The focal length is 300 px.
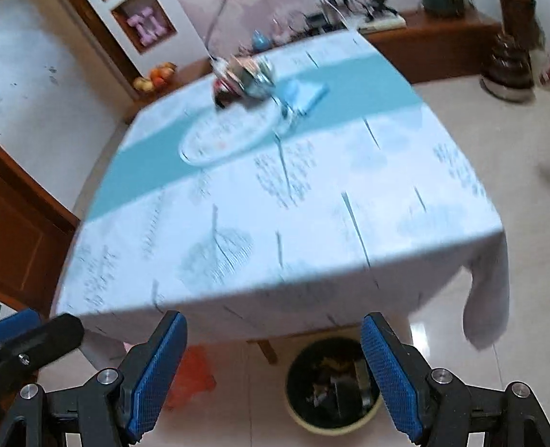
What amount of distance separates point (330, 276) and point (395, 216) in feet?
0.326

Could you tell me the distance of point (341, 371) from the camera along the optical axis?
743 mm

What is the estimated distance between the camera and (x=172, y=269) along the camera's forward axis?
388 millimetres

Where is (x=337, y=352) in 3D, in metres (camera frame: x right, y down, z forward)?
(0.178, 0.361, 0.768)

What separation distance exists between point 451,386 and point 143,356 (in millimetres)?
108

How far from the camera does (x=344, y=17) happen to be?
4.953 feet

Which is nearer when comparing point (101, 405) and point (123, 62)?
point (101, 405)

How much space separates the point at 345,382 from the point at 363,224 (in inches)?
23.72

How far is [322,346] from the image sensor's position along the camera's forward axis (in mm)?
747

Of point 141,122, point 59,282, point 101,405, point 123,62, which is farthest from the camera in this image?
point 123,62

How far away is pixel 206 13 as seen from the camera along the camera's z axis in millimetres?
1569

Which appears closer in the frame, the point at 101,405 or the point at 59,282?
the point at 101,405

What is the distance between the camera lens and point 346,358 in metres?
0.751

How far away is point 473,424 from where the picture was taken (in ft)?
0.210

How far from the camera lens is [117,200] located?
1.813ft

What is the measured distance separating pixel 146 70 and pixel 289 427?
2.236 metres

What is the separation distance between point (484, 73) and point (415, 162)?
5.584 ft

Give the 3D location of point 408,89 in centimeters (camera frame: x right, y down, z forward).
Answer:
(23.0, -23.6, 44.1)

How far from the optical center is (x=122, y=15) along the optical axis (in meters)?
1.426

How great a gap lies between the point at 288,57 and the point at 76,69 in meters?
3.192

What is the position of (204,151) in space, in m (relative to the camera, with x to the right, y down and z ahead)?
(-0.129, -0.135, 0.527)

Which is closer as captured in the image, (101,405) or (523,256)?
(101,405)

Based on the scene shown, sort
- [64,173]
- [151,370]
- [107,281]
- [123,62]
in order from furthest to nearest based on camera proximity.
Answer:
[123,62], [64,173], [107,281], [151,370]
